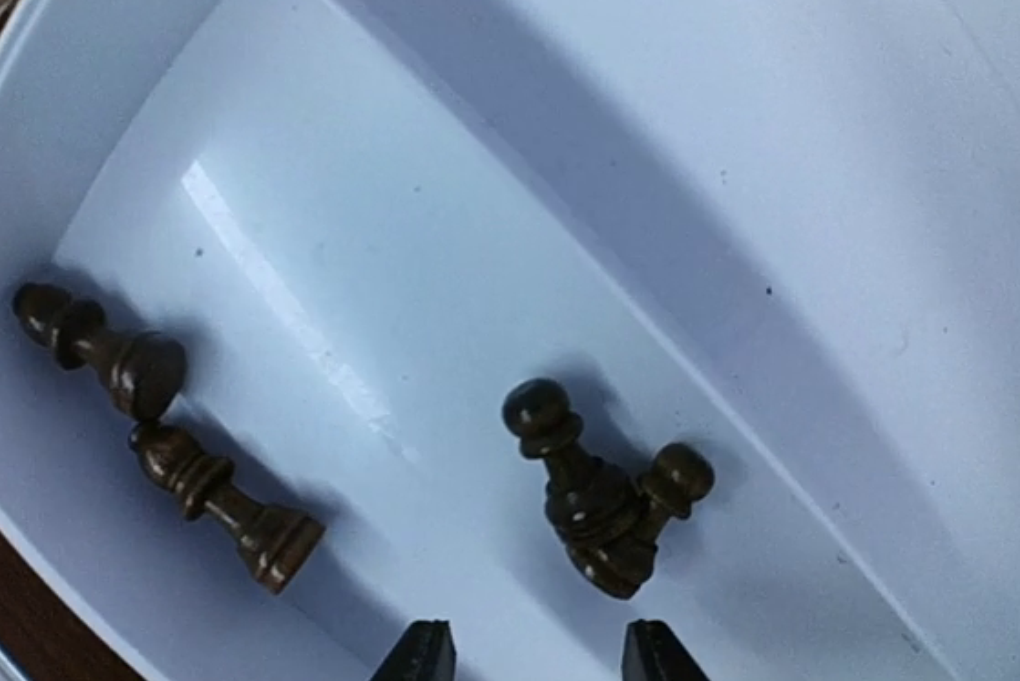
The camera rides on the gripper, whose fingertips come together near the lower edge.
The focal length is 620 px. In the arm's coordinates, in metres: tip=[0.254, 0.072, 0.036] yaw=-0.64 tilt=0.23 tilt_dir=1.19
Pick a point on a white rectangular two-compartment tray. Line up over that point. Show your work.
White rectangular two-compartment tray: at (393, 254)
Spot straight below the gripper: (543, 581)
Offset right in the image ≈ -0.024 m
Offset up in the image ≈ 0.063 m
Image right, in the arm's axes = (cos(yaw), sin(yaw)) = (cos(-0.64), sin(-0.64)) = (0.802, -0.597)
Image up, in the arm's axes = (-sin(yaw), cos(yaw)) = (0.597, 0.802)
Move = offset right × image right + offset up × image up = -0.024 × (0.802, -0.597) + 0.063 × (0.597, 0.802) = (0.018, 0.065) m
New position = tip + move = (0.254, 0.072) + (0.018, 0.065) = (0.272, 0.137) m
Distance to move = √(0.018² + 0.065²) = 0.067 m
Lined up to begin with (within 0.02 m)? 0.067 ≥ 0.02, so no
